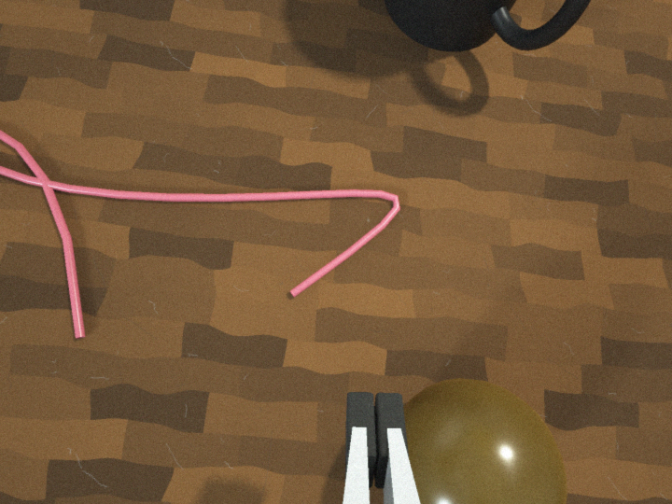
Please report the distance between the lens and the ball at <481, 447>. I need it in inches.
~5.6 in
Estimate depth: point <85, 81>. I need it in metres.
~0.226 m
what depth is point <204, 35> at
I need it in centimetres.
~24.0 cm
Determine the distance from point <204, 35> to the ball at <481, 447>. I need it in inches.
~9.5 in
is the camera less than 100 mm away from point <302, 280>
no
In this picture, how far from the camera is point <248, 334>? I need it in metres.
~0.204 m
